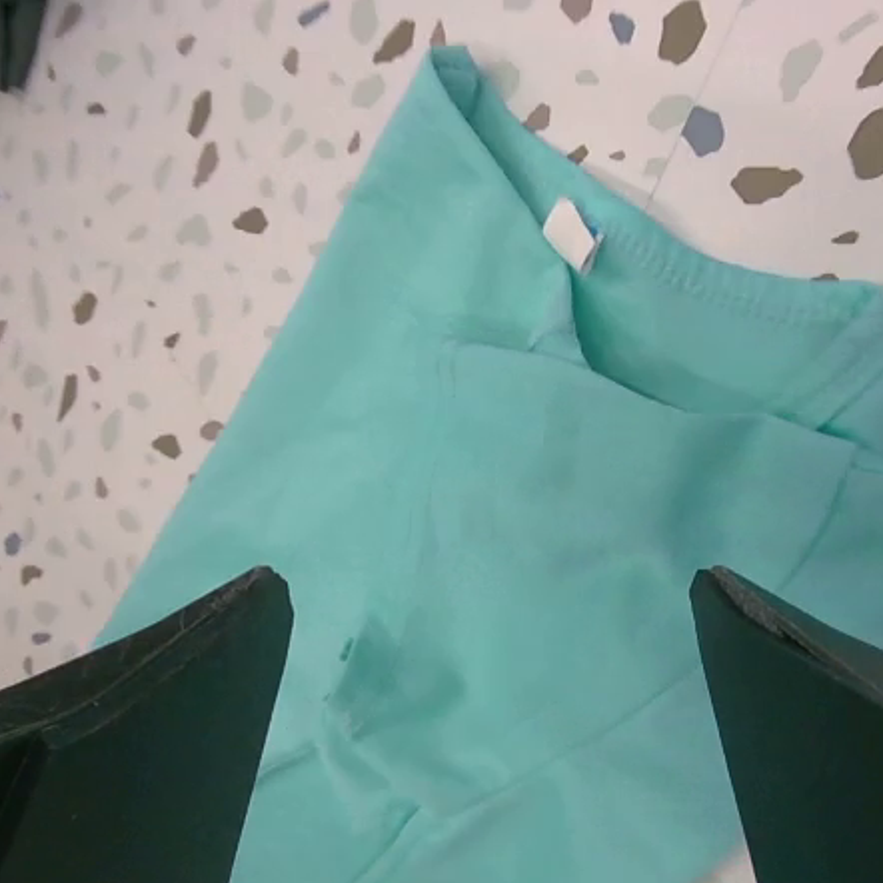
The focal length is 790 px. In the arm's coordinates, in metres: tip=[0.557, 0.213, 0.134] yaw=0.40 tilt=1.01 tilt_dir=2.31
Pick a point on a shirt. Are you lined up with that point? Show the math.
Shirt: pixel (500, 498)
Going straight down, the gripper lands at: (654, 562)
Error right in the picture ≈ -0.051 m
Error up in the picture ≈ 0.020 m
Picture right, in the arm's axes = (cos(yaw), sin(yaw)) = (cos(0.40), sin(0.40)) = (0.921, 0.389)
Picture up, in the arm's axes = (-sin(yaw), cos(yaw)) = (-0.389, 0.921)
Move = error right × picture right + error up × picture up = -0.051 × (0.921, 0.389) + 0.020 × (-0.389, 0.921) = (-0.055, -0.001) m
Goal = tip + move = (0.557, 0.213) + (-0.055, -0.001) = (0.502, 0.212) m
Distance to move = √((-0.055)² + (-0.001)²) = 0.055 m
Lined up (within 0.02 m)? 0.055 ≥ 0.02, so no
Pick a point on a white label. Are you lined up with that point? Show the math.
White label: pixel (572, 236)
Going straight down, the gripper lands at: (654, 562)
Error right in the picture ≈ -0.024 m
Error up in the picture ≈ 0.105 m
Picture right, in the arm's axes = (cos(yaw), sin(yaw)) = (cos(0.40), sin(0.40)) = (0.921, 0.389)
Picture up, in the arm's axes = (-sin(yaw), cos(yaw)) = (-0.389, 0.921)
Move = error right × picture right + error up × picture up = -0.024 × (0.921, 0.389) + 0.105 × (-0.389, 0.921) = (-0.063, 0.087) m
Goal = tip + move = (0.557, 0.213) + (-0.063, 0.087) = (0.494, 0.300) m
Distance to move = √((-0.063)² + 0.087²) = 0.107 m
Lined up (within 0.02 m)? 0.107 ≥ 0.02, so no
